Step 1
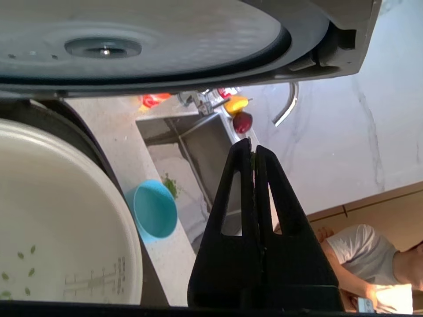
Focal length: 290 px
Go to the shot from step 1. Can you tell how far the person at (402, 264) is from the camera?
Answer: About 1.258 m.
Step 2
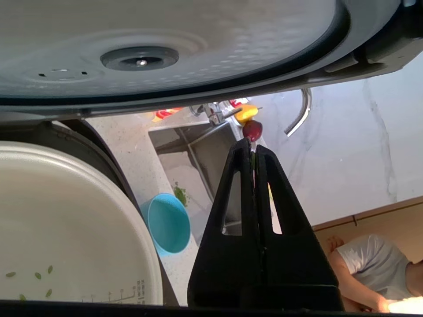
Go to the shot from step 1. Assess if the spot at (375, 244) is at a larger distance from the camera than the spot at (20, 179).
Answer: Yes
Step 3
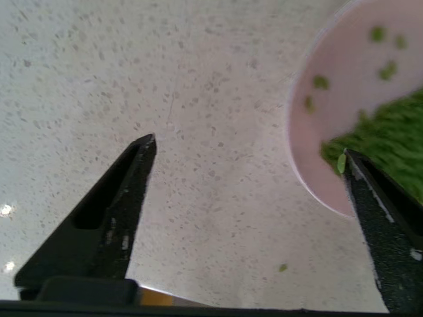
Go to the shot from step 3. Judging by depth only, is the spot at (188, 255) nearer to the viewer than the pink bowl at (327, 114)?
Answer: No
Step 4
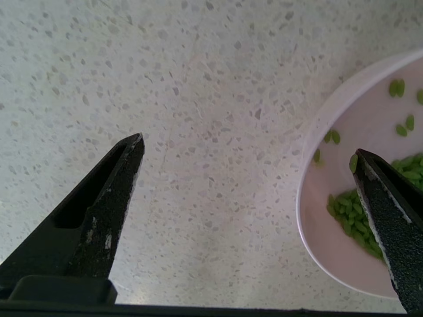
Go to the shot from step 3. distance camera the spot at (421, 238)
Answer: Maybe 0.074 m.
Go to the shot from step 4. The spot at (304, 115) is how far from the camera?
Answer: Estimated at 0.154 m.
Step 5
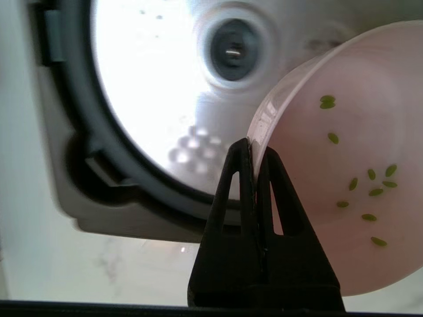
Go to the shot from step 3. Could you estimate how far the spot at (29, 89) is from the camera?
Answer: The depth is 0.193 m.
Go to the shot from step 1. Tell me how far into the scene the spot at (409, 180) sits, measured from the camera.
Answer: The camera is 0.998 m from the spot at (409, 180).
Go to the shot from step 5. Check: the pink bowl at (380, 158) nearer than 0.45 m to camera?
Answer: Yes
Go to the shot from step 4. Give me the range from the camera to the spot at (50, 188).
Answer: It's roughly 0.183 m from the lens.
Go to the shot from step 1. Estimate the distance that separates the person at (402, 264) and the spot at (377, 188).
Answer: Approximately 0.494 m.
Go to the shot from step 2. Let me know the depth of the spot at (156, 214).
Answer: 0.561 m.
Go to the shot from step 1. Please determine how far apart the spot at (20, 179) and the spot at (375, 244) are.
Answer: Estimated: 1.505 m.
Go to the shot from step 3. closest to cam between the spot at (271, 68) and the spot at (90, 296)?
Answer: the spot at (90, 296)
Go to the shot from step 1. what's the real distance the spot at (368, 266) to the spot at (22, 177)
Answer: Around 1.466 m.
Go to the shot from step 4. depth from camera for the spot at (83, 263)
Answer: Depth: 0.074 m.
